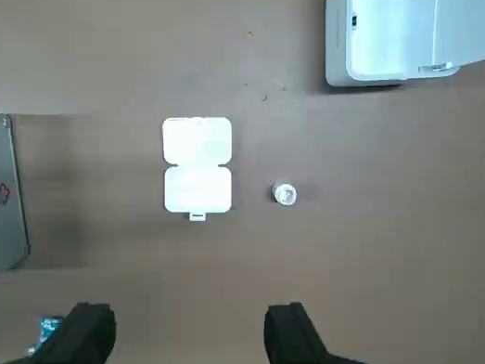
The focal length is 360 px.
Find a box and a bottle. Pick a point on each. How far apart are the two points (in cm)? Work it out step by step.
Box: at (199, 166), depth ~ 59.1 cm
Bottle: at (285, 193), depth ~ 56.9 cm
Difference across the image ~ 14.4 cm
Depth difference = 59.1 - 56.9 = 2.2 cm
Distance = sqrt(difference across the image**2 + depth difference**2) = sqrt(14.4**2 + 2.2**2) = 14.6 cm
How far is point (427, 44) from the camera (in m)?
0.507
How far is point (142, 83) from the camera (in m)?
0.579
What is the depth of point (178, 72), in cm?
57.5
